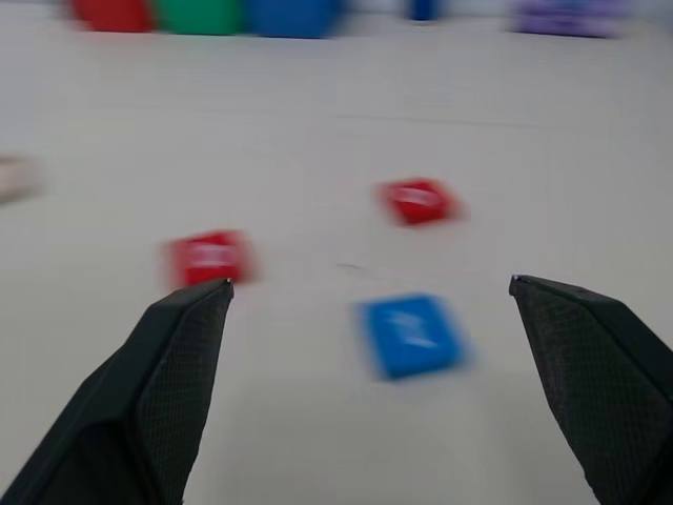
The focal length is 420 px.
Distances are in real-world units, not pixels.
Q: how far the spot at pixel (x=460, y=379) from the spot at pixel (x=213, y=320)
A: 90 mm
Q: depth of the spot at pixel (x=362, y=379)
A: 141 mm
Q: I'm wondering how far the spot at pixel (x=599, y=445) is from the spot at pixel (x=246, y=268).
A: 146 mm
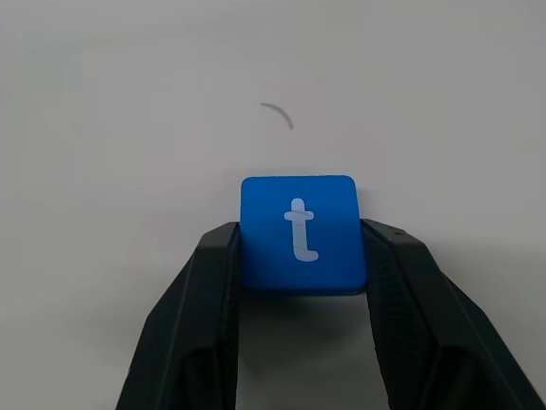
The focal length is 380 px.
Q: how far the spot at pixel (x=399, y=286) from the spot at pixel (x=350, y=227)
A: 26 mm
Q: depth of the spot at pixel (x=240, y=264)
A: 90 mm
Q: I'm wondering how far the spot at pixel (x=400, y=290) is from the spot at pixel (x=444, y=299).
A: 7 mm
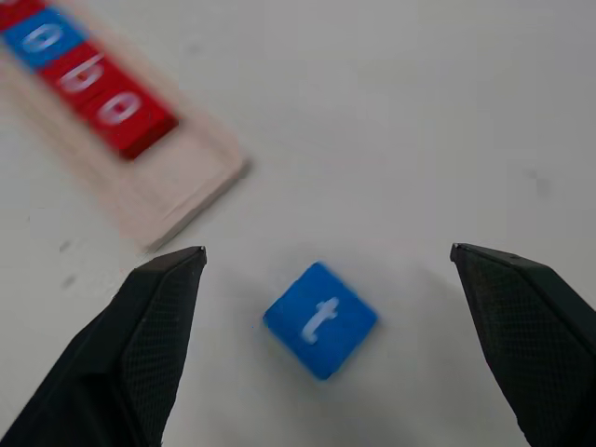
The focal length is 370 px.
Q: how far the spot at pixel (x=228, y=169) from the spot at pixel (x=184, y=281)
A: 88 mm
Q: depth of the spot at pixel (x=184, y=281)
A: 87 mm
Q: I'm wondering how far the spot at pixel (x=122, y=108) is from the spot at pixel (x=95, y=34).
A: 57 mm
